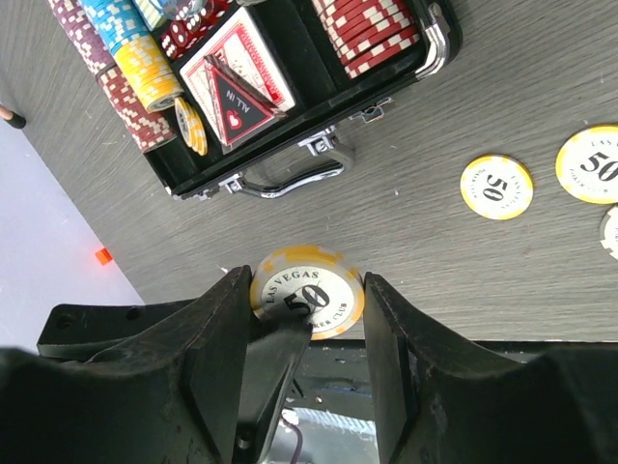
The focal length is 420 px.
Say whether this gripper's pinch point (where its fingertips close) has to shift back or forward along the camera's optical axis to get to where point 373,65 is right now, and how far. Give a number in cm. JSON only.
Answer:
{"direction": "forward", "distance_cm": 4.4}

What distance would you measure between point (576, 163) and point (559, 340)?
0.125m

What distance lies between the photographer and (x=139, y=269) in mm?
663

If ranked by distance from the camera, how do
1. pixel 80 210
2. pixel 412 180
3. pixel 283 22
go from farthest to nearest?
pixel 80 210, pixel 412 180, pixel 283 22

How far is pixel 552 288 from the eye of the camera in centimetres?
24.9

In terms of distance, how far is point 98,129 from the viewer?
49.8 centimetres

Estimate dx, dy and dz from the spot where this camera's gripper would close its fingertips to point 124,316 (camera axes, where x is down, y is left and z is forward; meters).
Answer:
(0.020, 0.081, 0.036)

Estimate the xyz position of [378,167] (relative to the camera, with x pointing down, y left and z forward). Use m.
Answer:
(-0.043, -0.046, 0.281)

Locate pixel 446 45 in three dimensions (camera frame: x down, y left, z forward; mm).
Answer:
(-82, -61, 183)

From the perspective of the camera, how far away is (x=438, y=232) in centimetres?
27.9

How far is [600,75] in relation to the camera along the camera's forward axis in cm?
18.2

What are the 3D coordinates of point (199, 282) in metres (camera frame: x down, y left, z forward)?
(0.067, 0.144, 0.552)

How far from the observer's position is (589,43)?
178 mm

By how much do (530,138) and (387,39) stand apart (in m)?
0.091

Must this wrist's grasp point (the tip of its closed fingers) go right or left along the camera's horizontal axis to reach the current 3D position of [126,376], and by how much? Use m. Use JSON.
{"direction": "left", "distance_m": 0.022}

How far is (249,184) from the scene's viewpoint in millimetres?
341

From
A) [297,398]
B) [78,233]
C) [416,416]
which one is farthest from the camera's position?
[78,233]

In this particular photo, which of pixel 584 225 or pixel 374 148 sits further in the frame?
pixel 374 148

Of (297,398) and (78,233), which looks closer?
(297,398)

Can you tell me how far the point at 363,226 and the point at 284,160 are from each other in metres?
0.082

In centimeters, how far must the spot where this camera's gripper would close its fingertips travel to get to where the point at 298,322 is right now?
1.5

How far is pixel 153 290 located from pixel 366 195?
487 millimetres

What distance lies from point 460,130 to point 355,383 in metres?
0.304

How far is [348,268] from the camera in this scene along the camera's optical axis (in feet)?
0.453

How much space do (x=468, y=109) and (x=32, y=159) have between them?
0.726 metres

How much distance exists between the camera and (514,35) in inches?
7.63

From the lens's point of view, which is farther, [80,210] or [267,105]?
[80,210]
